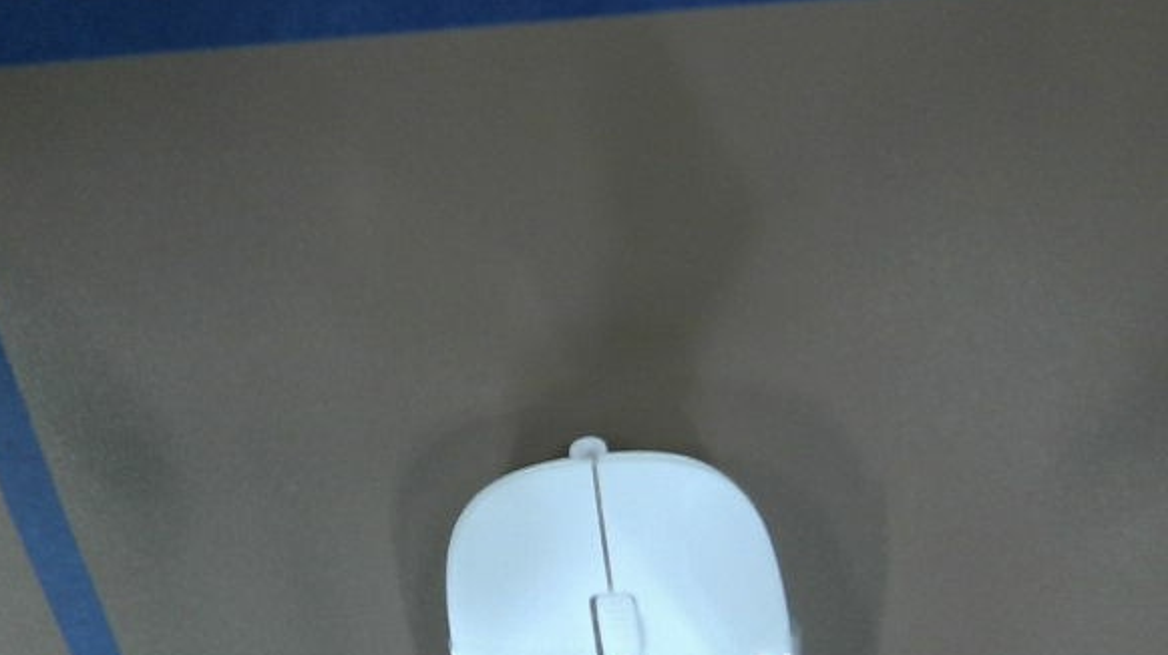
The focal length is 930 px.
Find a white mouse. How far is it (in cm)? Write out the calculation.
Position in the image: (620, 609)
Edge pixels: (447, 593), (783, 593)
Size in the image = 783 - 447 = 336 px
Physical size ≈ 5.5 cm
Distance = focal length × physical size / size in the image = 930 × 5.5 / 336 = 15.2 cm
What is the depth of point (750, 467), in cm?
16.3
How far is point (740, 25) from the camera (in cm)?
12.9
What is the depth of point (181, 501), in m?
0.17
